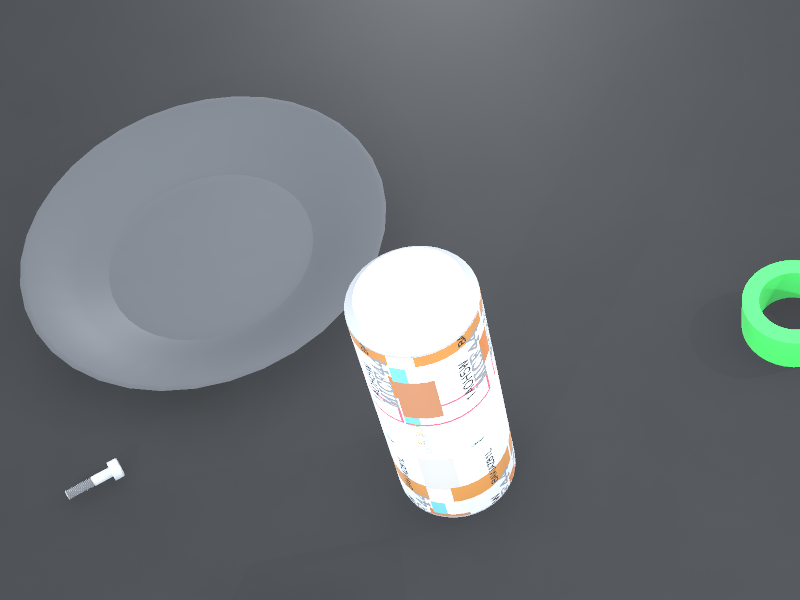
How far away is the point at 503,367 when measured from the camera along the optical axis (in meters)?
0.700

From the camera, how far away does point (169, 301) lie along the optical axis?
29.69 inches

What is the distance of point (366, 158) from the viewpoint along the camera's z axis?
766 mm

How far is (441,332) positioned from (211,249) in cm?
24.9

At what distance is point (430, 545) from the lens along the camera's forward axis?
2.133ft

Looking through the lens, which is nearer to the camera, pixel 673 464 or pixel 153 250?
pixel 673 464

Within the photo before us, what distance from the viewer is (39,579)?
674 millimetres

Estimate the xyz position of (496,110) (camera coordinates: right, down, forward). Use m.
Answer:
(0.052, -0.103, 0.801)

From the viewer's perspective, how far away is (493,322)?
2.351ft

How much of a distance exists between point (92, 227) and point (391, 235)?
0.161 metres

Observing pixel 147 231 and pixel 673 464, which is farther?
pixel 147 231

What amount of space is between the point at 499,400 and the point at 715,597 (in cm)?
12.1

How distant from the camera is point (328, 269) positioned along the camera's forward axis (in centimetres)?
74.1

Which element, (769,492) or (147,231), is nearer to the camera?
(769,492)

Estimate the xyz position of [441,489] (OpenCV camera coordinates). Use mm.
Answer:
(18, 81, 632)

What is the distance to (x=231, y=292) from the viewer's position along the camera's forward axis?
75.1 cm

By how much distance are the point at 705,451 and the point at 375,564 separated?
0.154 metres
